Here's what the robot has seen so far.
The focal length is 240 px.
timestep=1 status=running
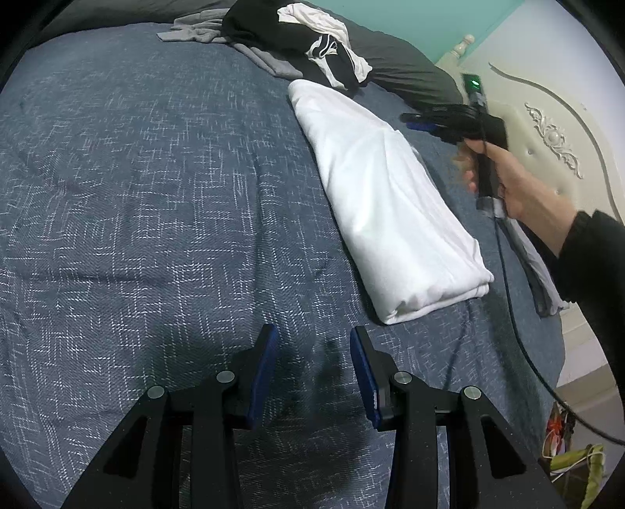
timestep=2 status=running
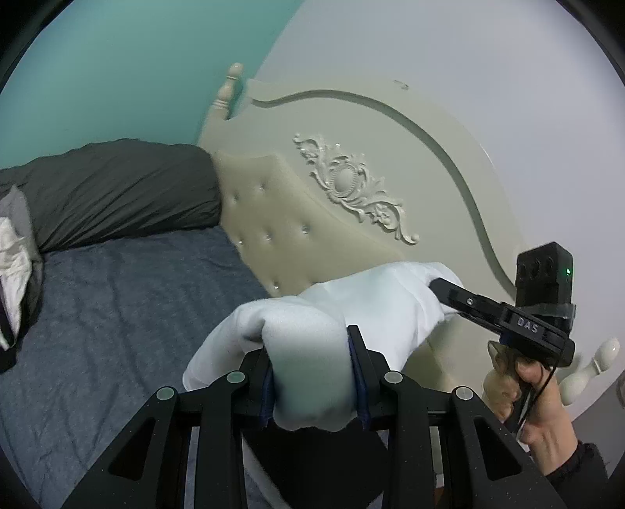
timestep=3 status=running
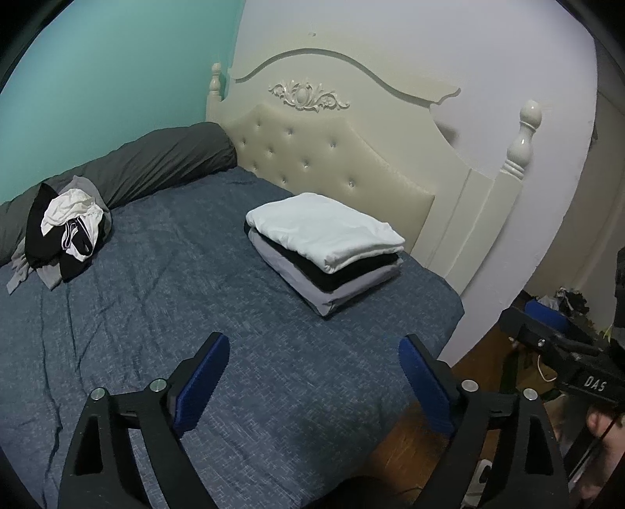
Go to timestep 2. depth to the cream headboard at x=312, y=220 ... 53 centimeters.
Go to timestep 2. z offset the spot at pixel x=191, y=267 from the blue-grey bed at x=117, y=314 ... 20 centimeters.
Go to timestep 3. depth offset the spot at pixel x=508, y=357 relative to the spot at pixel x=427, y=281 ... 49 centimeters.
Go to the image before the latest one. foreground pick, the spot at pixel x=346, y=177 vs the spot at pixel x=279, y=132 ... The spot at pixel x=346, y=177.
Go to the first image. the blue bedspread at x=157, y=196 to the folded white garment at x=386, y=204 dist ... 19 centimeters.
